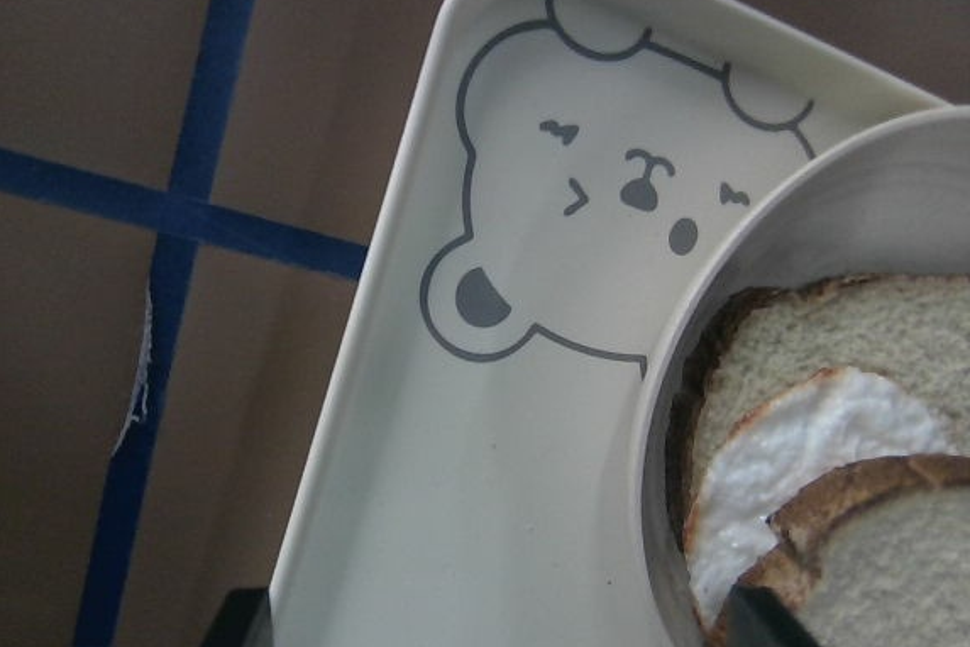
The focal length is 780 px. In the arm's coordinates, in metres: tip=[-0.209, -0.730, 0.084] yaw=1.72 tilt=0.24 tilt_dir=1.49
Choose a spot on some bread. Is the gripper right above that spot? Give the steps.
Bread: at (870, 559)
Where the gripper would land: (429, 507)
Gap right in the image ≈ 0.099 m
Gap up in the image ≈ -0.004 m
Image right, in the arm's axes = (cos(yaw), sin(yaw)) = (cos(1.72), sin(1.72)) = (-0.149, 0.989)
Image up, in the arm's axes = (-sin(yaw), cos(yaw)) = (-0.989, -0.149)
Move = gap right × image right + gap up × image up = 0.099 × (-0.149, 0.989) + (-0.004) × (-0.989, -0.149) = (-0.011, 0.099) m
Goal = tip + move = (-0.209, -0.730) + (-0.011, 0.099) = (-0.220, -0.631) m
Length of the move = √((-0.011)² + 0.099²) = 0.100 m
Lined up (within 0.02 m)? 0.100 ≥ 0.02, so no
